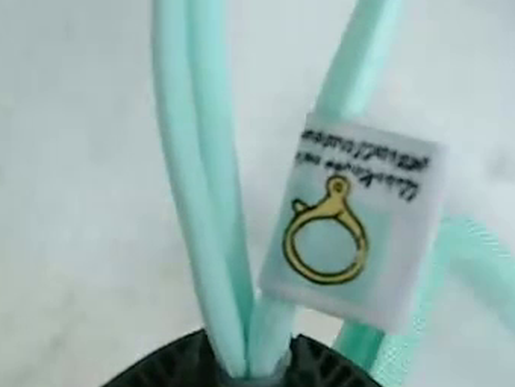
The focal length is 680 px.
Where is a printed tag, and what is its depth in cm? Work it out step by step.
Pixel: (365, 188)
Edge pixels: (331, 313), (383, 130)
Apparent size = √((383 − 331)² + (313 − 130)²) = 190 px
Actual size ≈ 3.1 cm
Depth = focal length × actual size / apparent size = 680 × 3.1 / 190 = 11.1 cm
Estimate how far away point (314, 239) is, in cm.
11.2
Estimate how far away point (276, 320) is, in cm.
12.1
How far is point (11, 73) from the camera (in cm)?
26.8
